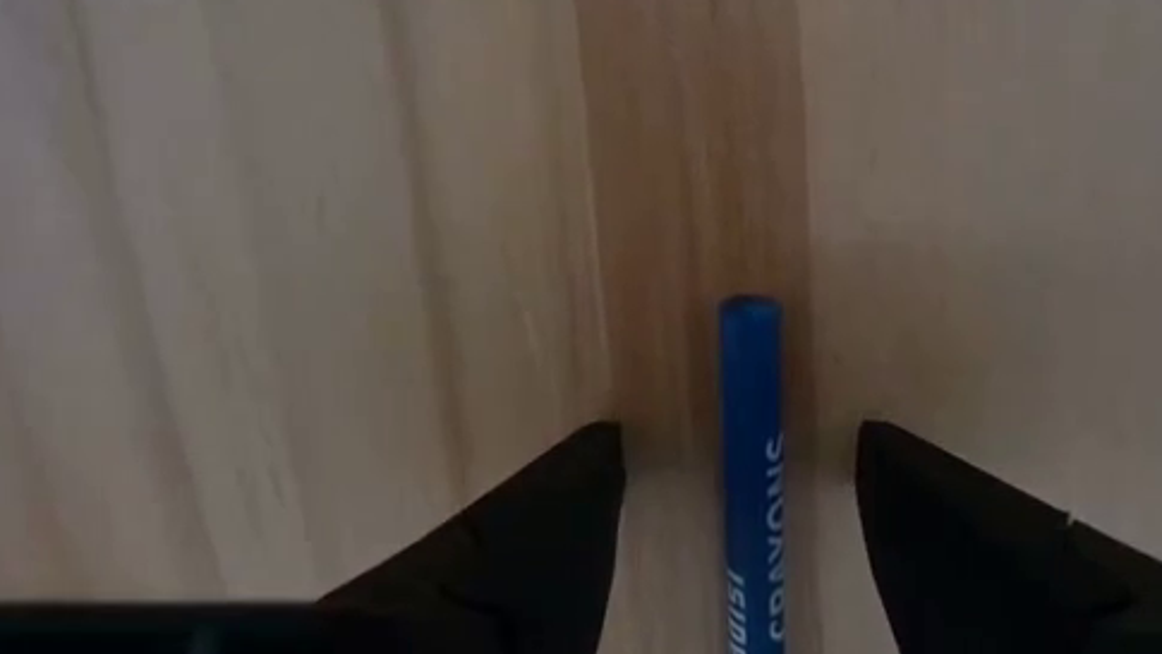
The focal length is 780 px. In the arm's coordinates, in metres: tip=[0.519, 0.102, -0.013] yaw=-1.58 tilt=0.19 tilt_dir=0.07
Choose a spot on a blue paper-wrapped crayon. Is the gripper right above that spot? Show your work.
Blue paper-wrapped crayon: at (753, 487)
Where the gripper would land: (752, 463)
Offset right in the picture ≈ -0.001 m
Offset up in the picture ≈ 0.000 m
Picture right, in the arm's axes = (cos(yaw), sin(yaw)) = (cos(-1.58), sin(-1.58)) = (-0.009, -1.000)
Picture up, in the arm's axes = (-sin(yaw), cos(yaw)) = (1.000, -0.009)
Move = offset right × picture right + offset up × picture up = -0.001 × (-0.009, -1.000) + 0.000 × (1.000, -0.009) = (0.000, 0.001) m
New position = tip + move = (0.519, 0.102) + (0.000, 0.001) = (0.519, 0.103) m
Distance to move = √(0.000² + 0.001²) = 0.001 m
Lined up (within 0.02 m)? 0.001 < 0.02, so yes
